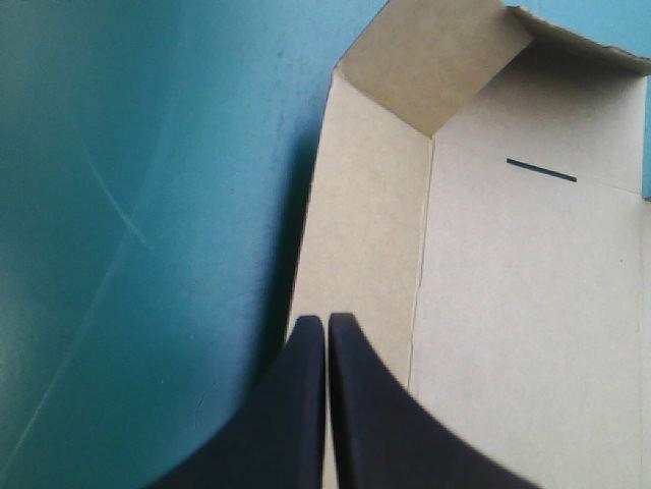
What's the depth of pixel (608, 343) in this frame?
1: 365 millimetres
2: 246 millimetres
1
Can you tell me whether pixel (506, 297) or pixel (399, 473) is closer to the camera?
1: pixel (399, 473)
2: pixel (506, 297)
1
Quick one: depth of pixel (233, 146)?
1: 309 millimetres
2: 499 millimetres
1
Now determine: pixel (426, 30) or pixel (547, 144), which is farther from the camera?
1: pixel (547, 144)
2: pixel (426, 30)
1
